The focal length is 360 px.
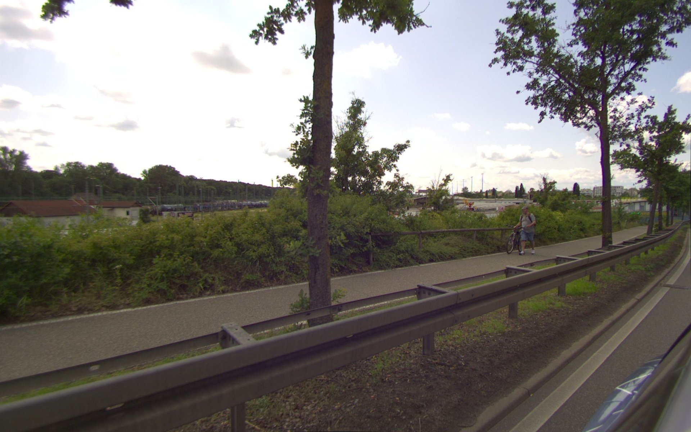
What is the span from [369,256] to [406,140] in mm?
5069

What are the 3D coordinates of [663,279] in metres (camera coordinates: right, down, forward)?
(7.40, 1.50, 8.19)

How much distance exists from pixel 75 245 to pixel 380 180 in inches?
368

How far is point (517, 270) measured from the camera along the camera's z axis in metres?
8.90

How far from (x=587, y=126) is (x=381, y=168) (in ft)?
24.2

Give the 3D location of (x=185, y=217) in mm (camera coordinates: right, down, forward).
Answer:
(-3159, 111, 7260)

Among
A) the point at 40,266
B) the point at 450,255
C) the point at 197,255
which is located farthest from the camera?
the point at 450,255

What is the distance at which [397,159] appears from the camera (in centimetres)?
1227

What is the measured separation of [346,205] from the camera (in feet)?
28.9

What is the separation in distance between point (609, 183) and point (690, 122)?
39.6 feet

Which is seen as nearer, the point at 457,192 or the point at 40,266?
the point at 40,266

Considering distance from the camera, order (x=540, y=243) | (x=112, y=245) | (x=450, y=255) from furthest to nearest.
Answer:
(x=540, y=243) → (x=450, y=255) → (x=112, y=245)

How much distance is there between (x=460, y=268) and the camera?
8.89 meters

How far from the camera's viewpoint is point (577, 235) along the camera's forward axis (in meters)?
19.3

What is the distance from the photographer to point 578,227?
65.1 feet

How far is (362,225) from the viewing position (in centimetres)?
806

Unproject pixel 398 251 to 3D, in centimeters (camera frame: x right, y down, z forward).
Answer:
(142, 94, 887)

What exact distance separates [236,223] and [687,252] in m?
17.7

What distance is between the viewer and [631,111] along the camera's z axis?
10.6 metres

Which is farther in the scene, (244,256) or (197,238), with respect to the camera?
(244,256)

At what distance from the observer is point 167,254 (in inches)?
226

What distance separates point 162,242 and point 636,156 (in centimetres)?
2419

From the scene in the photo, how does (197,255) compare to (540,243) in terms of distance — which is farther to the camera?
(540,243)
